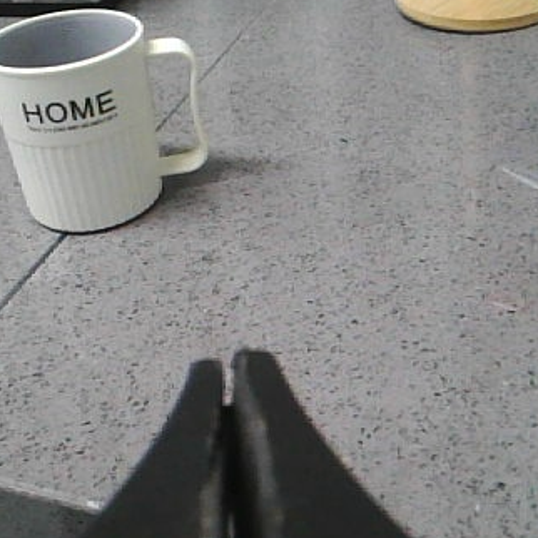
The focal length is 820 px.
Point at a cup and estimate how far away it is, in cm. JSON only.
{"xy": [65, 72], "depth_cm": 38.2}
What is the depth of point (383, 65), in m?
0.58
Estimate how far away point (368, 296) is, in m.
0.37
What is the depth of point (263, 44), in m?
0.63
